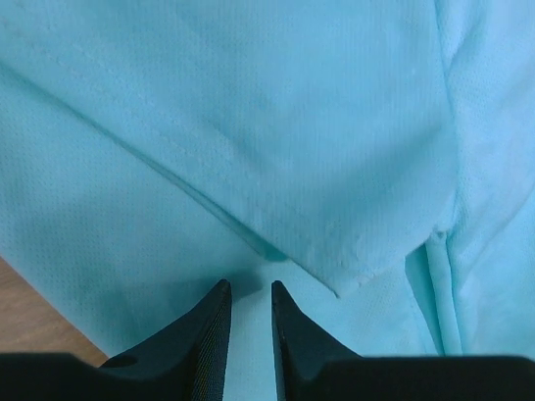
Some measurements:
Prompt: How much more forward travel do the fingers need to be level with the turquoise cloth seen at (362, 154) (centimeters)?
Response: 4.1 cm.

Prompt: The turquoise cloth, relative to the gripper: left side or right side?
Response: Right.

